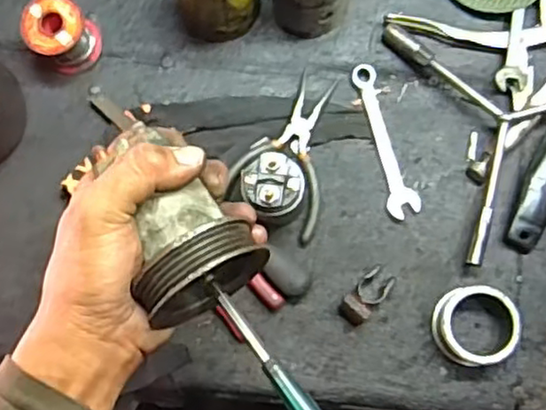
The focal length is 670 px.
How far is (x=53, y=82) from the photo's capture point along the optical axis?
1.998 feet

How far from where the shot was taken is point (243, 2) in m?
0.565

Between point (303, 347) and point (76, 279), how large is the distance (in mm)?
283

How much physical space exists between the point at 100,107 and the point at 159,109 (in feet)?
0.186

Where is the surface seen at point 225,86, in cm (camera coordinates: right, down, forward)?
(-4.3, -10.8, 61.0)

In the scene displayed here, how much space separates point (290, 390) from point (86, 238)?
12.9 cm

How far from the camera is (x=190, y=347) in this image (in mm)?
562

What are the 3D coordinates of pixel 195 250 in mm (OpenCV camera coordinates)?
(-38, 22, 326)

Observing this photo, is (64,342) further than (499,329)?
No

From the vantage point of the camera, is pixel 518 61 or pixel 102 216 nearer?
pixel 102 216

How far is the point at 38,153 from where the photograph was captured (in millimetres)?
597

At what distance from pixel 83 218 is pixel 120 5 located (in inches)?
14.28

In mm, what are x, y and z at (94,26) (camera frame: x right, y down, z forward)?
(-164, -164, 610)

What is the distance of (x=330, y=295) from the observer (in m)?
0.568

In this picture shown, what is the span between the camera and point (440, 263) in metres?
0.574

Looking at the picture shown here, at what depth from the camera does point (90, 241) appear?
12.63 inches

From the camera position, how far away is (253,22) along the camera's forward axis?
62.2cm

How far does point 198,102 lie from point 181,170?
27.7cm

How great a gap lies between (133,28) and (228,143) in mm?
146

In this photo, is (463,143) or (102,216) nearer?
(102,216)

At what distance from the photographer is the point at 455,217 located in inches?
22.75
